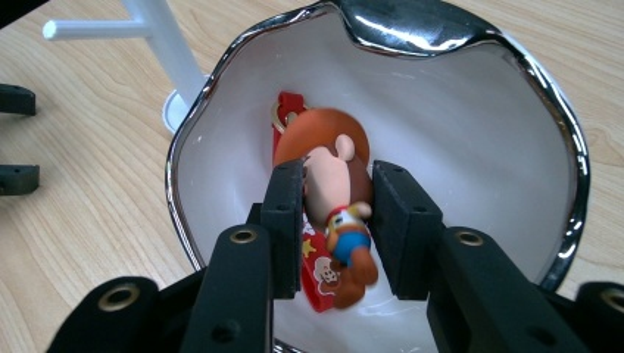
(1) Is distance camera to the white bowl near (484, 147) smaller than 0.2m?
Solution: yes
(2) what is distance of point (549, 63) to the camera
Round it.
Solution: roughly 0.23m
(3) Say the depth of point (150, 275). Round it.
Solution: roughly 0.19m
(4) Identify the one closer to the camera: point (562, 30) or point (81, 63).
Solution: point (562, 30)
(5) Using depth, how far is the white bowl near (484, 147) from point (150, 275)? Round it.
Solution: roughly 0.18m
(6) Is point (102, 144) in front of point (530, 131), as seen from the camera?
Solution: no
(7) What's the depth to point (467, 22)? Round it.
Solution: roughly 0.09m
